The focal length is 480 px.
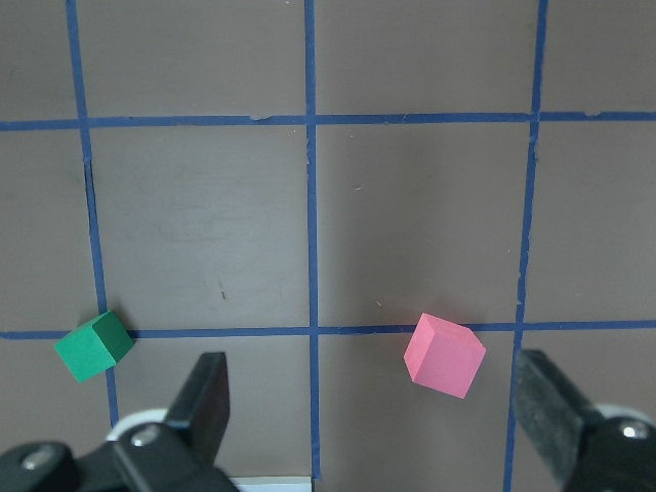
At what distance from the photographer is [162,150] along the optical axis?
0.51 meters

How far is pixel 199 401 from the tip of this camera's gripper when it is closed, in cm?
6.2

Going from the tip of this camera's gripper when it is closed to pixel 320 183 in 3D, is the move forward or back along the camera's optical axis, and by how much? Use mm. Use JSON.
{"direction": "forward", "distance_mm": 359}

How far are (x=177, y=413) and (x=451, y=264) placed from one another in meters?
0.46

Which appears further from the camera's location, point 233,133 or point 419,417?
point 419,417

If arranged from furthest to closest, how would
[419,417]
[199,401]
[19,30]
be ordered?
1. [419,417]
2. [19,30]
3. [199,401]

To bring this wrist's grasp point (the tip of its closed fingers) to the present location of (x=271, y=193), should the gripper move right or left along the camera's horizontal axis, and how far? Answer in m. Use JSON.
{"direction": "left", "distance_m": 0.082}

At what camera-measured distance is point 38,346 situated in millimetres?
548

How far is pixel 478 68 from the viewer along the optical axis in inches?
19.63

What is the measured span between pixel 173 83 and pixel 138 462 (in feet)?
1.55

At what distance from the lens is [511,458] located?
590 millimetres

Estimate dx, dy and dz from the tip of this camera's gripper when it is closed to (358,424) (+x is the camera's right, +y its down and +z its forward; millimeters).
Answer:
(15, 178, 417)

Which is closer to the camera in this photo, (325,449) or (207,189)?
(207,189)

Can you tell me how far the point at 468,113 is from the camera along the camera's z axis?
0.51 metres

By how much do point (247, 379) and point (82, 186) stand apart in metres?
0.28

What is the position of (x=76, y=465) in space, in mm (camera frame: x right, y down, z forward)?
(-53, 45, 97)

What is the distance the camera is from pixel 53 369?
55.4 cm

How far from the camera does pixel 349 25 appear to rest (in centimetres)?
48.8

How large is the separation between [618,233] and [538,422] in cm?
49.2

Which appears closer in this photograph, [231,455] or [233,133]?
[233,133]

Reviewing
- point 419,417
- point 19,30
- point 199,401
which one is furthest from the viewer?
point 419,417

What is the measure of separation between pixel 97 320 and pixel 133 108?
0.745ft

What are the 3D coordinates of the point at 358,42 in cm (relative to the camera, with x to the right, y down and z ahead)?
(2.3, -20.7, 49.1)

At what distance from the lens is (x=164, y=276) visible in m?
0.54

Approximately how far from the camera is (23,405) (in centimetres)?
56.2

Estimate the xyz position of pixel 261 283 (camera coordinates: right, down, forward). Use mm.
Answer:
(-84, 44, 539)

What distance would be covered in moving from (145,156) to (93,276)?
0.484 feet
